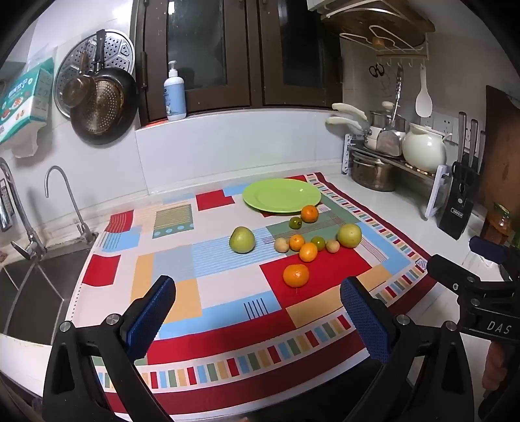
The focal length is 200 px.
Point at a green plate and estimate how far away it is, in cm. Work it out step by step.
Position in the image: (271, 195)
Opposite edges: (242, 195), (320, 195)
Size in the image = 320 − 242 = 78 px
Real size ≈ 22.1 cm
Depth = focal length × real size ÷ size in the image = 200 × 22.1 ÷ 78 = 56.7 cm
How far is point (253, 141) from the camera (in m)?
0.59
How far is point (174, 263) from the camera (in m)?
0.36
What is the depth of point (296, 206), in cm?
51.3
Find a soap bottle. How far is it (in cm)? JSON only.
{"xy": [174, 85], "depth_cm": 42.7}
